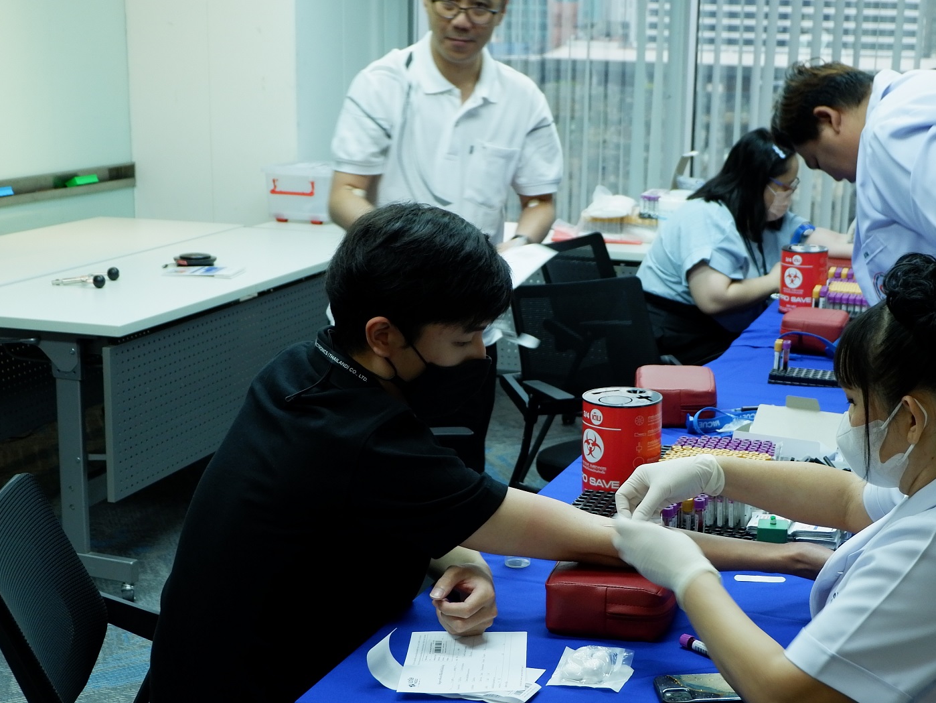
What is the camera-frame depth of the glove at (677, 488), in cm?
193.0
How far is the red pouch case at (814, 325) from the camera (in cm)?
365.6
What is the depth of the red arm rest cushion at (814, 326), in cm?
365.6
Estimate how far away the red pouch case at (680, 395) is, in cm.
287.0
